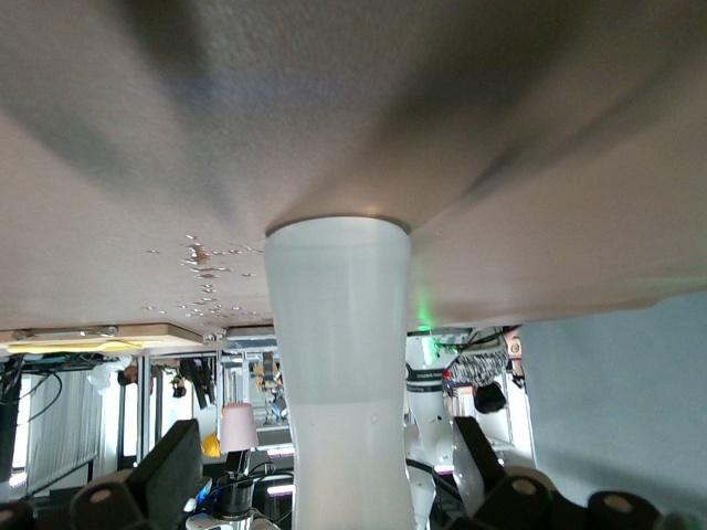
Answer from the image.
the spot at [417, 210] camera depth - 179 mm.
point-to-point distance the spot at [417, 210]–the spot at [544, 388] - 2122 mm.
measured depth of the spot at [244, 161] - 125 mm.
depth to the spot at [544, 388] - 2020 mm.
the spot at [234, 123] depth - 105 mm.
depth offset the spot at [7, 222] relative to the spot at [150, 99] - 69 mm.
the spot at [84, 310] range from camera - 409 mm.
